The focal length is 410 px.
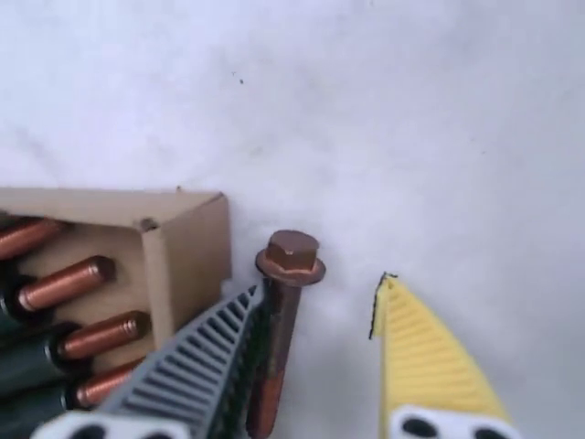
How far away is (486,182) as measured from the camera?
12.1 centimetres

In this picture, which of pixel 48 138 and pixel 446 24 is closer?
pixel 446 24

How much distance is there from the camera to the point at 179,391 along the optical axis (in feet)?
0.281

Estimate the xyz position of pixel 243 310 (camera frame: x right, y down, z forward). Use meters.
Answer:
(-0.013, 0.025, 0.112)

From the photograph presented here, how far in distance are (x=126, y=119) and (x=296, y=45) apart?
6.2 centimetres

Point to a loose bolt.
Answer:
[279, 320]

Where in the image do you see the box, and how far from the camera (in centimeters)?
[190, 265], 11.4 centimeters

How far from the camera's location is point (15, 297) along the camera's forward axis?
0.451ft

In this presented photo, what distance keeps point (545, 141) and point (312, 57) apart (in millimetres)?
69

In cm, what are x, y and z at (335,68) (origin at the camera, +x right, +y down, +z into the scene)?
(1.3, -4.4, 12.0)

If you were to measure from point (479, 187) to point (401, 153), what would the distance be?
0.025m

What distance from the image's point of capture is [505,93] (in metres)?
0.111

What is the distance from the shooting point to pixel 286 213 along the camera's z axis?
136 mm

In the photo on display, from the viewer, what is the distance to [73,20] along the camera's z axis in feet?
0.450

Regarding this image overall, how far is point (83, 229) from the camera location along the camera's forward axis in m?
0.139

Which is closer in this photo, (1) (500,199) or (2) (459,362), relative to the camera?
(2) (459,362)

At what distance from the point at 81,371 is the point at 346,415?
99mm

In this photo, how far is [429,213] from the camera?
127mm
